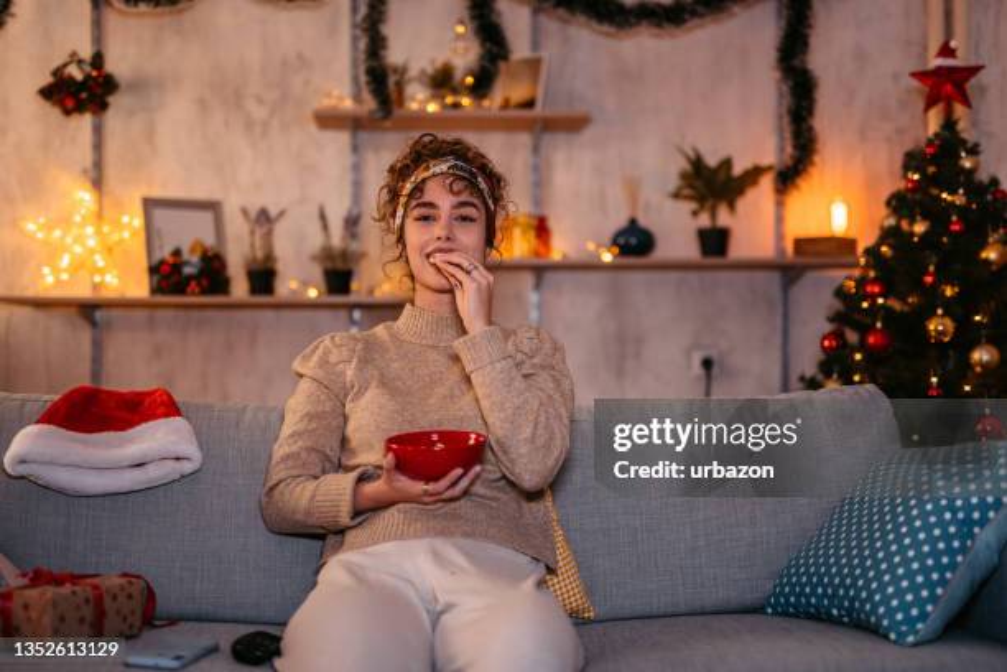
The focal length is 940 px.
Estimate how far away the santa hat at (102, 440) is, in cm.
179.0
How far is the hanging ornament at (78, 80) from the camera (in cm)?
409.0
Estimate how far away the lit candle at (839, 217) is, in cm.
419.1
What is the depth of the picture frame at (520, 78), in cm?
410.2
